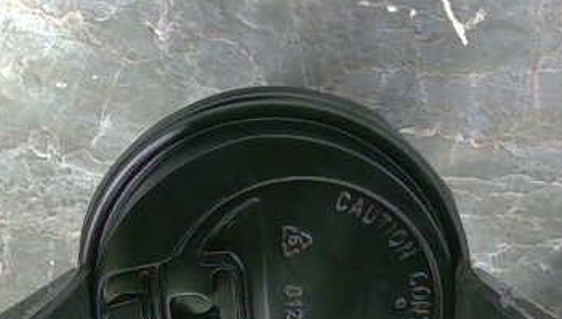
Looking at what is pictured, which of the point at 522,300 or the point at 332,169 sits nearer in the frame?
the point at 522,300

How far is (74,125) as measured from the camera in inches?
9.57

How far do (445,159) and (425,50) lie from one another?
40mm

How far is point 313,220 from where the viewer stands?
140mm

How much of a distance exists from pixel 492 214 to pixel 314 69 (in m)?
0.085

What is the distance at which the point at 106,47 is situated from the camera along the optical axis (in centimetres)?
23.6

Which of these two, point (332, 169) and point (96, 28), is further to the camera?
point (96, 28)

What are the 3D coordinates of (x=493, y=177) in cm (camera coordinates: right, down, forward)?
(7.7, 0.7, 25.1)

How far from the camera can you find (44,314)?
0.360 feet

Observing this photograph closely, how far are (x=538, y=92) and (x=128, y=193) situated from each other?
6.37 inches

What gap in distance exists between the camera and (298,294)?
0.144 m

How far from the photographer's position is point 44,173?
0.812ft

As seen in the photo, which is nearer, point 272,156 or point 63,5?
point 272,156

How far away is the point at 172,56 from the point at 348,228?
0.119 m

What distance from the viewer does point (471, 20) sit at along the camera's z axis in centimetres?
23.6

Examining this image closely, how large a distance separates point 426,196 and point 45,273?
0.168m

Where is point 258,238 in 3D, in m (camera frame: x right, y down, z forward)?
(-0.005, 0.016, 0.141)

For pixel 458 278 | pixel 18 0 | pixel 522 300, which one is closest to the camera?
pixel 522 300

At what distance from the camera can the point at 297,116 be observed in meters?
0.140

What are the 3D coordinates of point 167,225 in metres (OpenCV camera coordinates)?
(-0.023, 0.013, 0.140)

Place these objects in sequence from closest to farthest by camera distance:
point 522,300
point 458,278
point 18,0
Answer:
point 522,300 → point 458,278 → point 18,0

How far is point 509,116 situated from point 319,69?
70 mm

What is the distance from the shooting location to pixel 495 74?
241 millimetres
